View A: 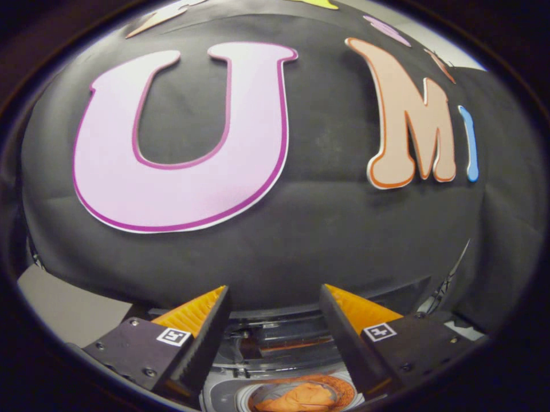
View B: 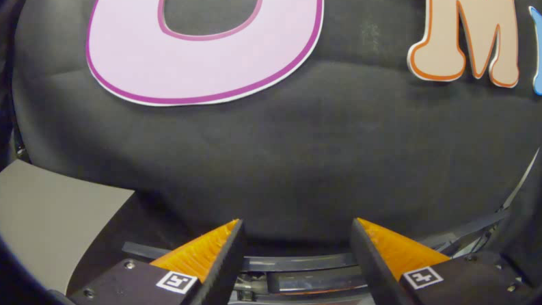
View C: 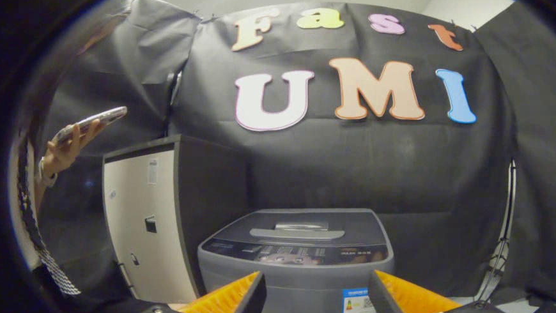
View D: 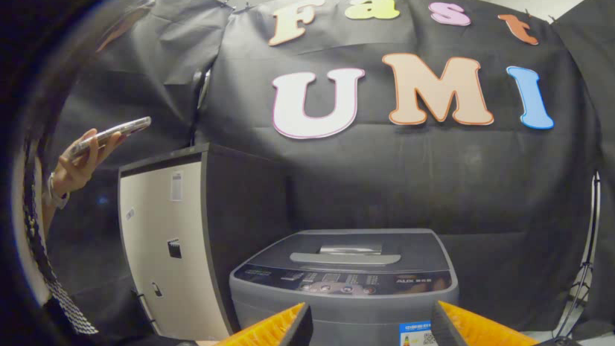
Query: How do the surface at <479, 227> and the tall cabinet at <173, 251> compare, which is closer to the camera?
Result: The tall cabinet at <173, 251>
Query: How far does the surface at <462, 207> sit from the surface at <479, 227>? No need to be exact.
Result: 90 millimetres
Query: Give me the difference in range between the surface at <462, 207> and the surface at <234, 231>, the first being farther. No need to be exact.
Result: 165 millimetres
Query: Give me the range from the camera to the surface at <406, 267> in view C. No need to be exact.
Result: 359 millimetres
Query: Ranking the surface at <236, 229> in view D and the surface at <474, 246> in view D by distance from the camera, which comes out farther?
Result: The surface at <474, 246> in view D
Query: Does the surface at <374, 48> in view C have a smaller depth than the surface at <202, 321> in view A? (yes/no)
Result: No
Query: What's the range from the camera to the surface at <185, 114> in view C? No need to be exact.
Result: 568 millimetres
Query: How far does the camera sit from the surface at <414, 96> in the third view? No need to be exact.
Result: 442 millimetres
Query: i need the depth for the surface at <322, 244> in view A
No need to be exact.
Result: 246 millimetres
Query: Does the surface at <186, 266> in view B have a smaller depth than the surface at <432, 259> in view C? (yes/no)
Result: Yes
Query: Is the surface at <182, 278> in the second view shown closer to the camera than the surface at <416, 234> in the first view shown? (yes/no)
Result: Yes
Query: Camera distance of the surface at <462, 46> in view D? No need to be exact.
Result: 658 millimetres
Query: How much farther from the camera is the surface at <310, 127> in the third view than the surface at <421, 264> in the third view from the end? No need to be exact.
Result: 403 millimetres
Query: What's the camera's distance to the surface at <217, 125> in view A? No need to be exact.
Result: 190 millimetres
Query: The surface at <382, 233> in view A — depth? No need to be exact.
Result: 263 millimetres
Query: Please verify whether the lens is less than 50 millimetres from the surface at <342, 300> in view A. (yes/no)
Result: No
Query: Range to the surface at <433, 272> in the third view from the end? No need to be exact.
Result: 64 millimetres
